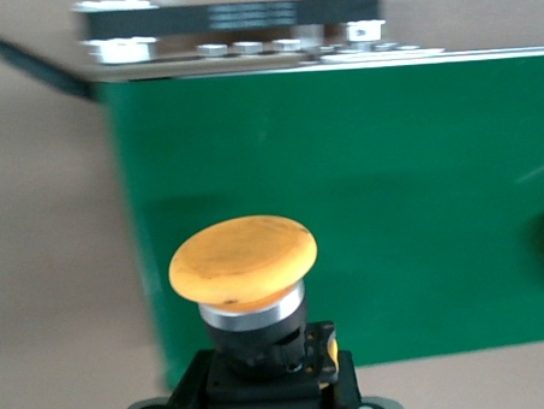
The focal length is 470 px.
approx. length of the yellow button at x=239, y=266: 41 mm
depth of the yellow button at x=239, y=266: 121 mm
